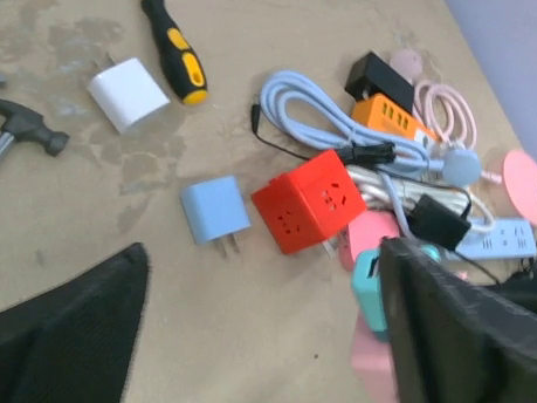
Query: Perspective aside, which is smaller, the black plug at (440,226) or the red block at (309,203)?
1: the black plug
2: the red block
Result: 1
Query: Which way along the image's horizontal axis does the red block at (309,203) need to go to meet the black plug? Select left or right.
1: left
2: right
Result: 2
